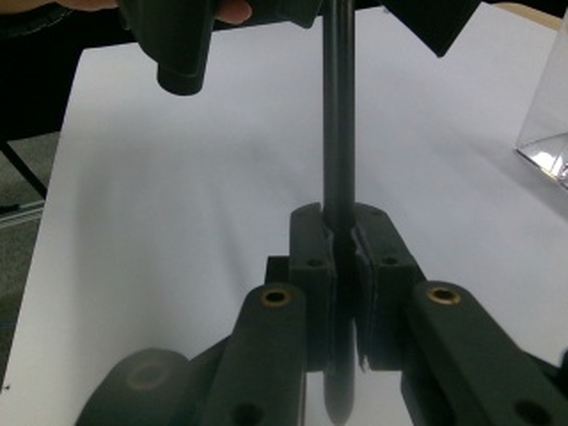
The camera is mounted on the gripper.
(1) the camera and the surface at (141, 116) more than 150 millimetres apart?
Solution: Yes.
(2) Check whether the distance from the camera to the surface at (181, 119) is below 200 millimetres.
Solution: No.
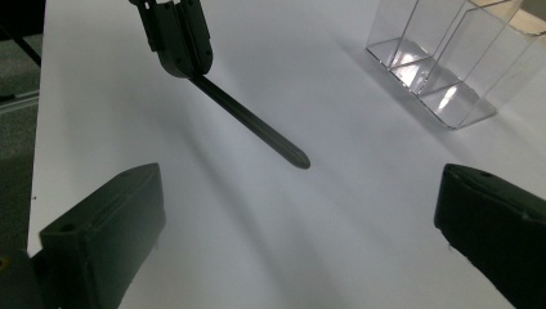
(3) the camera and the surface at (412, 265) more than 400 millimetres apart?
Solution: No.
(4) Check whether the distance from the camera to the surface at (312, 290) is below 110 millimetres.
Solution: No.
